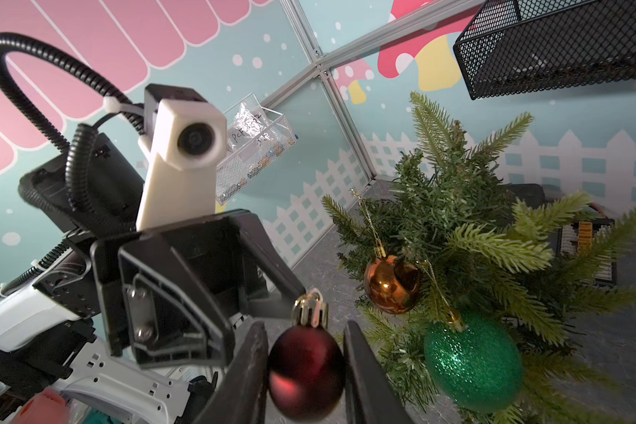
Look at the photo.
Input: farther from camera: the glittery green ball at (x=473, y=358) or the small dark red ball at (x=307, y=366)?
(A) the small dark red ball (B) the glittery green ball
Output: B
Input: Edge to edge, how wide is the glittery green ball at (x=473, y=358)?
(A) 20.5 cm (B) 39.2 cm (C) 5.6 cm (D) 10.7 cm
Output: C
